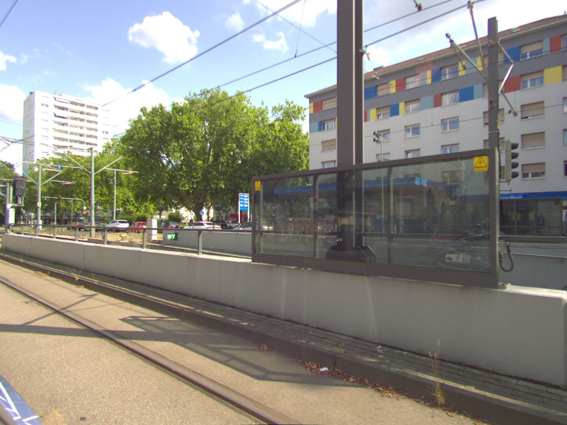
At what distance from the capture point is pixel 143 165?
56.1m

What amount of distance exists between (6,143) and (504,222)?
32.1 metres

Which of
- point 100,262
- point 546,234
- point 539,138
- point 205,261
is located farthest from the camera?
point 539,138

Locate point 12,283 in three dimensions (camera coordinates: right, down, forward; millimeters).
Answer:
(-6446, 1645, 8402)

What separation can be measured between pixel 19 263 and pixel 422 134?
3881cm

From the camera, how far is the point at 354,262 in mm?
12906

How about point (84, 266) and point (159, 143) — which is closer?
point (84, 266)

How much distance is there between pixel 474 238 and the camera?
3.08m

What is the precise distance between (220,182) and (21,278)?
43.3 meters

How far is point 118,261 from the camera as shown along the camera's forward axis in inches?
311

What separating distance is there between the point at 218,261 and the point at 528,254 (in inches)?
478

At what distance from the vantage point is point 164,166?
4945 cm

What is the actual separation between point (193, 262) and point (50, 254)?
637cm

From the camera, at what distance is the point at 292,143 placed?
6087cm

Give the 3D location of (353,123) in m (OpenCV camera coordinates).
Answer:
(0.80, -0.98, 4.03)

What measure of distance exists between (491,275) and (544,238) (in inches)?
320

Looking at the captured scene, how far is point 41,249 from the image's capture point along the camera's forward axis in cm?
1171

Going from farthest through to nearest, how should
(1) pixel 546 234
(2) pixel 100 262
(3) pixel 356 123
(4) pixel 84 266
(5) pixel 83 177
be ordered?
(5) pixel 83 177 → (4) pixel 84 266 → (2) pixel 100 262 → (3) pixel 356 123 → (1) pixel 546 234

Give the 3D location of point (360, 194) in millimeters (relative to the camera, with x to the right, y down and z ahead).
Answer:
(864, -195, 3994)

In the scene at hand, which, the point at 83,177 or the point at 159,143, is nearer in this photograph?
the point at 159,143

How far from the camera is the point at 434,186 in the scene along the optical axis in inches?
132

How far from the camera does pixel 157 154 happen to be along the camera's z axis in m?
49.9

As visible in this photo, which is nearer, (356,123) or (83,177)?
(356,123)
